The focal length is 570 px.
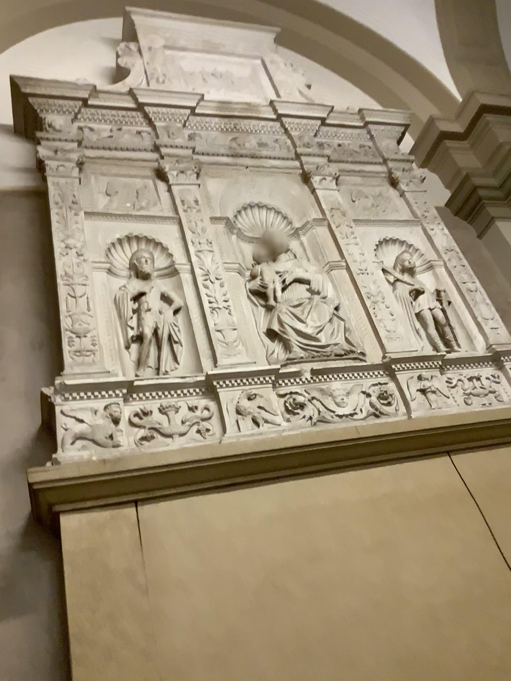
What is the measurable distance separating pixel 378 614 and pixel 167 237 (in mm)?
1758

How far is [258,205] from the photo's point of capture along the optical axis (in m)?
2.96

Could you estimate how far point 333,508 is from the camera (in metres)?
1.94

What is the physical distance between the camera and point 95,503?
173cm

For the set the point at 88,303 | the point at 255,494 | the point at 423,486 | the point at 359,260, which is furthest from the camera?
the point at 359,260

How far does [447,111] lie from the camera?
3.91 m

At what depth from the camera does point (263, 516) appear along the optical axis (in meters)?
1.86

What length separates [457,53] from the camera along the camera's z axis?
13.1ft

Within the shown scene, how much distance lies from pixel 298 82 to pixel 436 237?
4.53 ft

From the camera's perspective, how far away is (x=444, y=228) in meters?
3.21

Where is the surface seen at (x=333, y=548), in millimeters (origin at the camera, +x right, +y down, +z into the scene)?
(250, 685, 1858)

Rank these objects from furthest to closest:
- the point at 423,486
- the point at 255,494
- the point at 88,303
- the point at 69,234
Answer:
1. the point at 69,234
2. the point at 88,303
3. the point at 423,486
4. the point at 255,494

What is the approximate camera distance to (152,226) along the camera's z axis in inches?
104

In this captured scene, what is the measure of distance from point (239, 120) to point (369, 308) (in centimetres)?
141

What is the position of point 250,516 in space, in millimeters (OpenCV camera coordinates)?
(-20, 578, 1848)

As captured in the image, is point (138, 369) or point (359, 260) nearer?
point (138, 369)

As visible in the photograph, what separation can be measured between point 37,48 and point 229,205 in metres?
1.78

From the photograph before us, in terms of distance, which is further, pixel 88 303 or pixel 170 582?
pixel 88 303

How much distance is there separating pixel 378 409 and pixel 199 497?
0.82m

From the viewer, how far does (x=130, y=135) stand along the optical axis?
2965 mm

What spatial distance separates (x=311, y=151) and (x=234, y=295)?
1.25 meters

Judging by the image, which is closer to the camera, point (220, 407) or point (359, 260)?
point (220, 407)

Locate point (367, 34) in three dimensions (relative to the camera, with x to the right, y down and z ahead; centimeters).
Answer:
(79, -218, 406)
